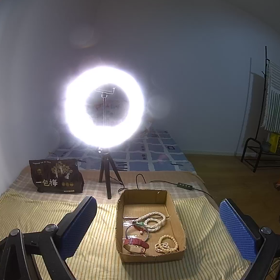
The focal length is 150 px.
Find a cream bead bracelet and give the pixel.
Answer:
(168, 244)

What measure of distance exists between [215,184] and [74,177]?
3.957ft

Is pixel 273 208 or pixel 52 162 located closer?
pixel 52 162

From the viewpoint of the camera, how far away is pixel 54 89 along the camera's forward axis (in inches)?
37.74

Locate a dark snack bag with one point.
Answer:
[57, 177]

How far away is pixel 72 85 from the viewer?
432mm

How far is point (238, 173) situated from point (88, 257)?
65.96 inches

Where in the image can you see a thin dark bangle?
(136, 230)

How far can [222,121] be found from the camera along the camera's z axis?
5.920 ft

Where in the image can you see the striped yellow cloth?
(35, 215)

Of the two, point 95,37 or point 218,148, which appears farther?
point 218,148

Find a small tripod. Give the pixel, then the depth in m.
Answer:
(107,179), 0.560 m

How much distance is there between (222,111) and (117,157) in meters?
1.57

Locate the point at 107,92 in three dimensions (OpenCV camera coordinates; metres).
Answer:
(-0.110, -0.158, 0.471)

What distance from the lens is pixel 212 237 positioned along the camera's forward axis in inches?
13.41

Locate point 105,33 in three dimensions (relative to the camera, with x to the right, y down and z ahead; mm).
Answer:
(-483, -1367, 1516)

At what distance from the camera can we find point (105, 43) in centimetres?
155.5

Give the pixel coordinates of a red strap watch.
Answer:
(135, 243)

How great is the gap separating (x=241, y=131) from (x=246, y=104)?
42.9 centimetres

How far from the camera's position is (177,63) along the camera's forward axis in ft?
5.32

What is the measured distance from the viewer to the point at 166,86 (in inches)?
67.20

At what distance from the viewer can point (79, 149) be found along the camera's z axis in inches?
41.14

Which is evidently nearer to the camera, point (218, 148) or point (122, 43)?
point (122, 43)
